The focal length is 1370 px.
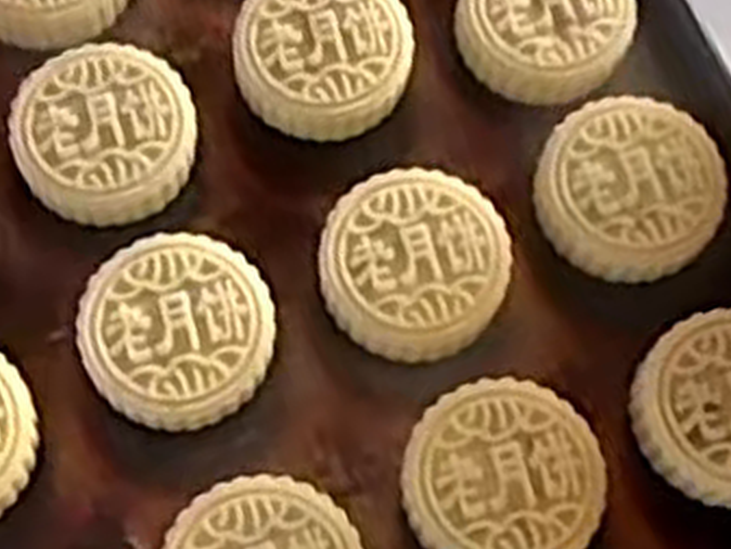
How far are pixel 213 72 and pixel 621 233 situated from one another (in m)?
0.179

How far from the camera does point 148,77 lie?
0.542 metres

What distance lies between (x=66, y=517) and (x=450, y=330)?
15.9cm

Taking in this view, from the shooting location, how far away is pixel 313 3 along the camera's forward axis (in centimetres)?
55.7

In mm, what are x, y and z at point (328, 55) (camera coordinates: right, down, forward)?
(-15, -88, 550)

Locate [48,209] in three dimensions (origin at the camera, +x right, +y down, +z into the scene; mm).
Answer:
(-126, -26, 539)

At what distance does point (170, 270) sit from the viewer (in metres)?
0.513

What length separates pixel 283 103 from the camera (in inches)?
21.50

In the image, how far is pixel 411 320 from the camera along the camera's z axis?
20.30 inches

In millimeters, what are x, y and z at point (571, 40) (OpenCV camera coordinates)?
(83, -95, 560)

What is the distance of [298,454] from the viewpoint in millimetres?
516

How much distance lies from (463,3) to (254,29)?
0.284 feet

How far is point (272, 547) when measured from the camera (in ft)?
1.575

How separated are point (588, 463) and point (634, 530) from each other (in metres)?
0.041

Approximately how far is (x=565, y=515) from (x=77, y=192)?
0.220m

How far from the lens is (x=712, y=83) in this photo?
565 mm

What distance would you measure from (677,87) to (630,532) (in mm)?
178

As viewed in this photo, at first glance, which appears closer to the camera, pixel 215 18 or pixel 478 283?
pixel 478 283

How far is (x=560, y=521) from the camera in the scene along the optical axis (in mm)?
491

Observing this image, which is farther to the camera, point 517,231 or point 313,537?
point 517,231
